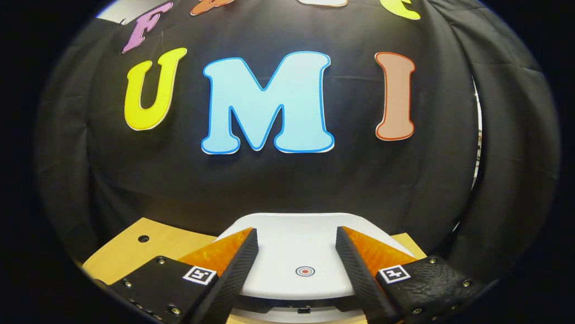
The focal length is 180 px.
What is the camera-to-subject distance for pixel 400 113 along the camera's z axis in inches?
15.60

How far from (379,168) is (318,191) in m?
0.194

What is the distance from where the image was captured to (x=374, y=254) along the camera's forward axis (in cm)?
9.2

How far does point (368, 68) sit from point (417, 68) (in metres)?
0.188

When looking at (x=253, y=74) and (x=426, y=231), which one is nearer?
(x=253, y=74)

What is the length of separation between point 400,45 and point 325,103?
0.345m

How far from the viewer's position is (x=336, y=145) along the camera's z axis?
0.415 meters

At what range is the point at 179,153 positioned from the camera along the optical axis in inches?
17.23

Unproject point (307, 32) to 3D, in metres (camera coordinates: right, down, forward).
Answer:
(0.048, -0.383, 0.340)

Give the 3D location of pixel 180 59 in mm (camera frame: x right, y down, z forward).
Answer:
(-322, -334, 361)

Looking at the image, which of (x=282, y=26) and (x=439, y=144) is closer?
(x=282, y=26)

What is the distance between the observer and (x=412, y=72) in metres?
0.352

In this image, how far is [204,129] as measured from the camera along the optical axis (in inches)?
16.27

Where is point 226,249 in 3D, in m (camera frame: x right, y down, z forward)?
(-0.045, 0.072, 0.107)

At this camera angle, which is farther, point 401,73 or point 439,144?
point 439,144

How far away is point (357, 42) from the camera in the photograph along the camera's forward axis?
33.9 centimetres

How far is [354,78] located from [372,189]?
0.359 meters

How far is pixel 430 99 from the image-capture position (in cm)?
37.9

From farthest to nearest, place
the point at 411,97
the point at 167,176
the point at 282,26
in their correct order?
the point at 167,176 → the point at 411,97 → the point at 282,26

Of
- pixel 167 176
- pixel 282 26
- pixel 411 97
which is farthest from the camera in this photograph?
pixel 167 176

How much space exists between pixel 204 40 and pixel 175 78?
0.153m

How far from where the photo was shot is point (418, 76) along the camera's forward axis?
14.08 inches

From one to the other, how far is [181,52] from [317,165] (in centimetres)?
55.4
